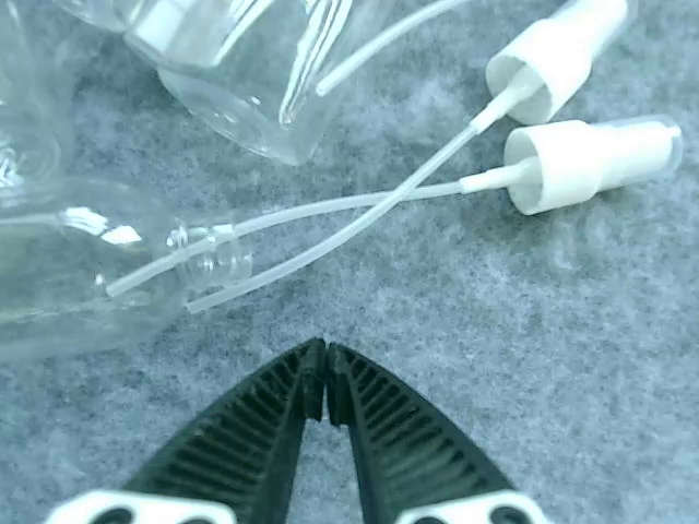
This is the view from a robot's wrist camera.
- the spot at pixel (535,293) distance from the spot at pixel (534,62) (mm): 62
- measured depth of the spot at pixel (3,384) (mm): 135
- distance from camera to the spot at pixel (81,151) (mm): 145
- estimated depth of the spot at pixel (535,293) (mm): 139
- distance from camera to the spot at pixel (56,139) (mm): 144
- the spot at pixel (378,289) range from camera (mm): 139
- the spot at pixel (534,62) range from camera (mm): 129
